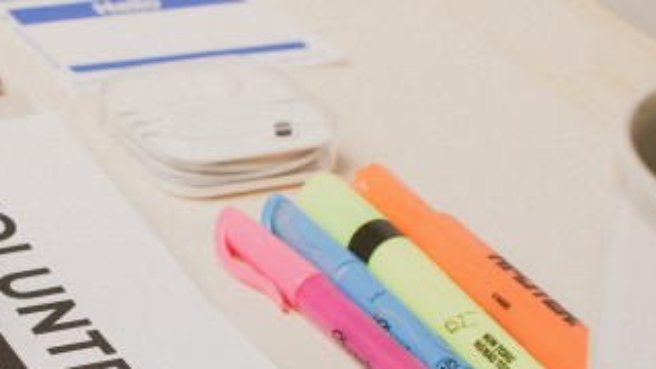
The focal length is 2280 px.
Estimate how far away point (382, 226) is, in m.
0.645
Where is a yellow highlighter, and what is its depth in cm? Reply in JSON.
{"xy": [447, 312], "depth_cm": 61.8}
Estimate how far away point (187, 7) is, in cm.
79.9
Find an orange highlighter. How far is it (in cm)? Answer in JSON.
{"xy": [484, 277], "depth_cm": 62.8}
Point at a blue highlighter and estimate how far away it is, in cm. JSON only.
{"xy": [402, 326], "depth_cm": 61.6}
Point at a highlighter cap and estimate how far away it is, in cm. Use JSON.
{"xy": [261, 259], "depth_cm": 64.6}
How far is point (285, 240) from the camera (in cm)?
65.6
